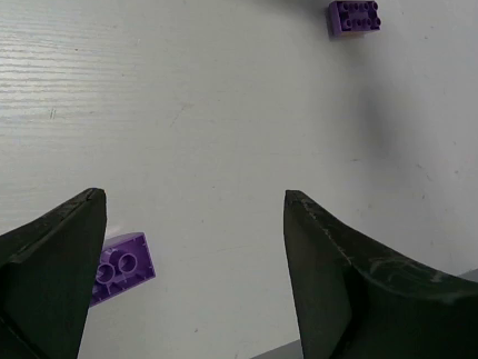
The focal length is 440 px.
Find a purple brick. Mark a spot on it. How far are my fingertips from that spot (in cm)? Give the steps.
Where the fingertips would meet: pixel (192, 199), depth ≈ 14.9 cm
Purple brick: pixel (348, 17), depth ≈ 42.8 cm
Ahead = object depth - fingertip depth = 42.8 - 14.9 = 27.9 cm
Right of the fingertips ≈ 14.3 cm
Down from the fingertips ≈ -14.7 cm
Total distance = sqrt(ahead^2 + right^2 + down^2) = sqrt(27.9^2 + 14.3^2 + (-14.7)^2) = 34.6 cm
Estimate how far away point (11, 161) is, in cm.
26.8
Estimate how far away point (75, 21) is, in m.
0.295
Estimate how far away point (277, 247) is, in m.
0.380
